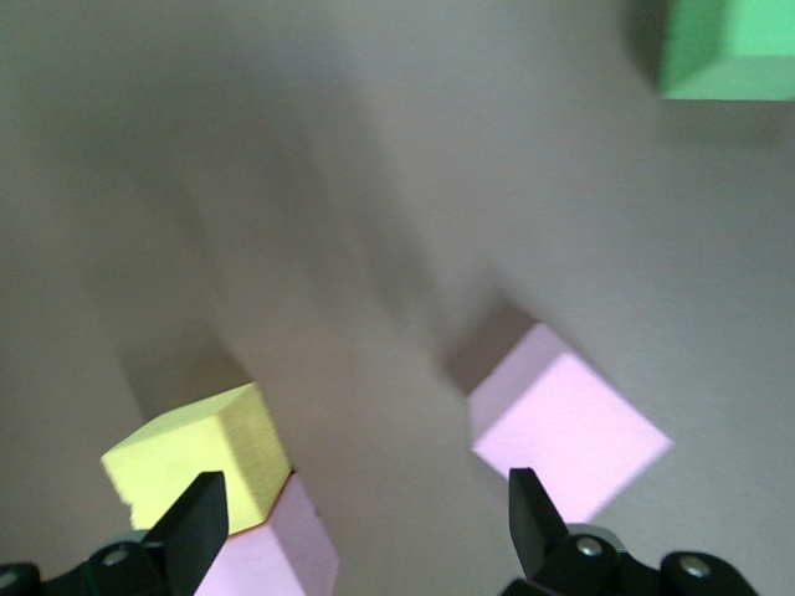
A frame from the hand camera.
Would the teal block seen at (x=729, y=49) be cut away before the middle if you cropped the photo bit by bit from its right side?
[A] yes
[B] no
A
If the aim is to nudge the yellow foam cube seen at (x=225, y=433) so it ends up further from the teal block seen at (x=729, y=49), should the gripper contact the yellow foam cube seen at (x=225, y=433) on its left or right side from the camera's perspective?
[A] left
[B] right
B
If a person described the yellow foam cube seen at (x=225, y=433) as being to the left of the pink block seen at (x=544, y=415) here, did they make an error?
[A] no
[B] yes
A
